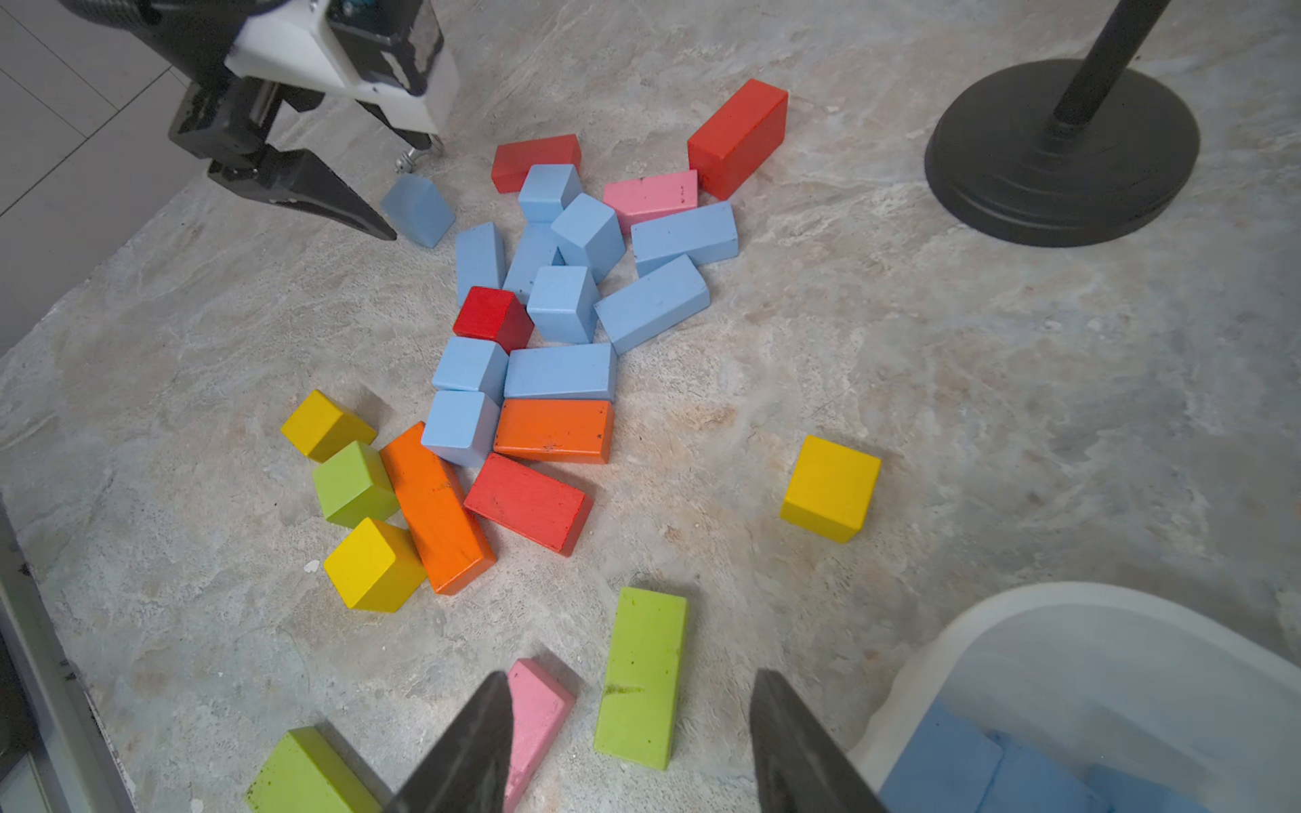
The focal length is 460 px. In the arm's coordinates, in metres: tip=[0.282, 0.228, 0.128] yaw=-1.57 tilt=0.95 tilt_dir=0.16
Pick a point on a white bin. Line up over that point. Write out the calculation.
White bin: pixel (1056, 599)
Spot straight below the gripper: (690, 684)
Error right in the image ≈ 0.110 m
Error up in the image ≈ 0.021 m
Image right, in the arm's axes = (cos(yaw), sin(yaw)) = (cos(-1.57), sin(-1.57)) = (0.001, -1.000)
Image up, in the arm's axes = (-sin(yaw), cos(yaw)) = (1.000, 0.001)
Move = error right × image right + error up × image up = 0.110 × (0.001, -1.000) + 0.021 × (1.000, 0.001) = (0.021, -0.110) m
Goal = tip + move = (0.282, 0.228) + (0.021, -0.110) = (0.303, 0.118) m
Length of the move = √(0.021² + (-0.110)²) = 0.112 m
Lined up before moving (within 0.02 m)? 0.112 ≥ 0.02, so no
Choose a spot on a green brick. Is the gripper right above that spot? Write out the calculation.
Green brick: pixel (644, 675)
Spot straight below the gripper: (690, 684)
Error right in the image ≈ -0.017 m
Error up in the image ≈ 0.003 m
Image right, in the arm's axes = (cos(yaw), sin(yaw)) = (cos(-1.57), sin(-1.57)) = (0.001, -1.000)
Image up, in the arm's axes = (-sin(yaw), cos(yaw)) = (1.000, 0.001)
Move = error right × image right + error up × image up = -0.017 × (0.001, -1.000) + 0.003 × (1.000, 0.001) = (0.003, 0.017) m
Goal = tip + move = (0.282, 0.228) + (0.003, 0.017) = (0.285, 0.245) m
Length of the move = √(0.003² + 0.017²) = 0.017 m
Lined up (within 0.02 m)? 0.017 < 0.02, so yes
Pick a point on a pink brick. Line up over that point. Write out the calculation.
Pink brick: pixel (539, 717)
Spot straight below the gripper: (690, 684)
Error right in the image ≈ -0.063 m
Error up in the image ≈ -0.012 m
Image right, in the arm's axes = (cos(yaw), sin(yaw)) = (cos(-1.57), sin(-1.57)) = (0.001, -1.000)
Image up, in the arm's axes = (-sin(yaw), cos(yaw)) = (1.000, 0.001)
Move = error right × image right + error up × image up = -0.063 × (0.001, -1.000) + (-0.012) × (1.000, 0.001) = (-0.012, 0.063) m
Goal = tip + move = (0.282, 0.228) + (-0.012, 0.063) = (0.270, 0.291) m
Length of the move = √((-0.012)² + 0.063²) = 0.064 m
Lined up before moving (within 0.02 m)? 0.064 ≥ 0.02, so no
